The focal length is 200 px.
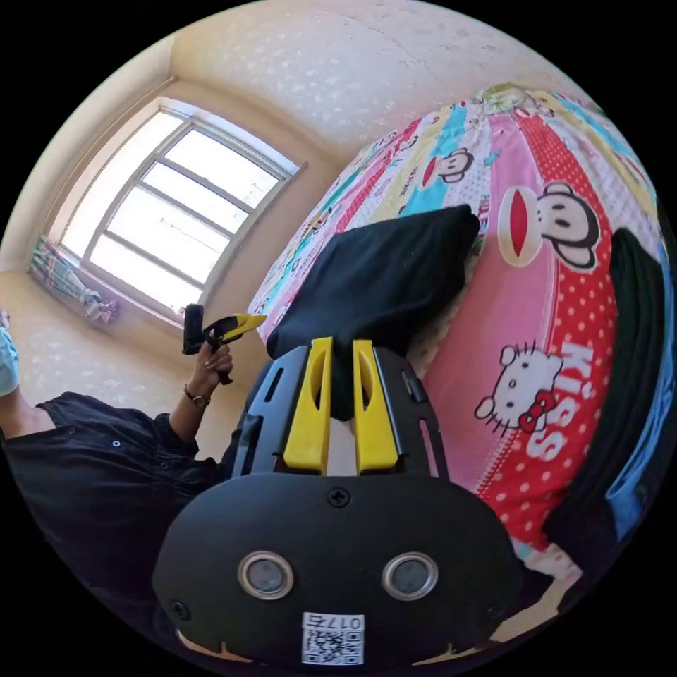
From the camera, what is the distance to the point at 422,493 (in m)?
0.04

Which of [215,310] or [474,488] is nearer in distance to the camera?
[474,488]

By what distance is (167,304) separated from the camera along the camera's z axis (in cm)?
129.2

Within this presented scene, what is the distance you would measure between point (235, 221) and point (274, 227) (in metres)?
0.39

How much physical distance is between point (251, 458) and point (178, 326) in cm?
173.3

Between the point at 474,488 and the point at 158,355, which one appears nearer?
the point at 474,488

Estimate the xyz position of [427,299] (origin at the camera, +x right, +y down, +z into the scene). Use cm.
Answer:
(9.9, -4.8, 19.9)

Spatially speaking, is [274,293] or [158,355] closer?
[274,293]

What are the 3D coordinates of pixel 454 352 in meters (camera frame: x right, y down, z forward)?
(0.128, 0.009, 0.191)

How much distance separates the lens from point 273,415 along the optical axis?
7.4 centimetres

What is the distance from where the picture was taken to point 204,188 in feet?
3.91

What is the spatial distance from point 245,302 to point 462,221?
1616 millimetres

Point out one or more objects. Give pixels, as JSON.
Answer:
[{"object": "pants", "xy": [381, 275]}, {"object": "window", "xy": [162, 218]}]

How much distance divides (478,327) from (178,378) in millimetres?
1780

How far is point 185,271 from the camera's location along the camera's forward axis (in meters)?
1.34

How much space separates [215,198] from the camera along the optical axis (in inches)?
50.17

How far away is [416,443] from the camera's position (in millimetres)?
63

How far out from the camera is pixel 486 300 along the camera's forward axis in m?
0.18
